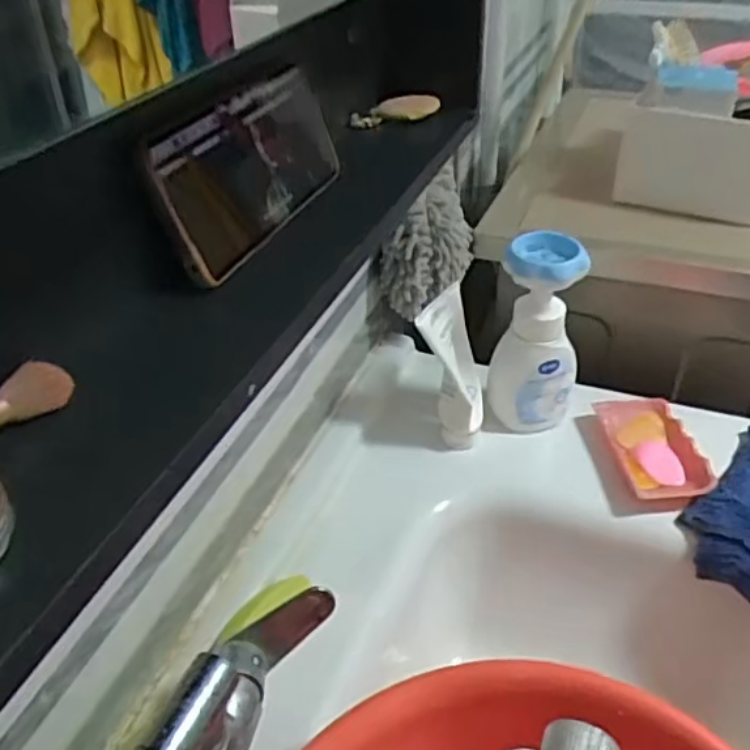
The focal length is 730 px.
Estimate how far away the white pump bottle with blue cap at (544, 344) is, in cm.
66.6
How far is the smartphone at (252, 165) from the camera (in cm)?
40.6
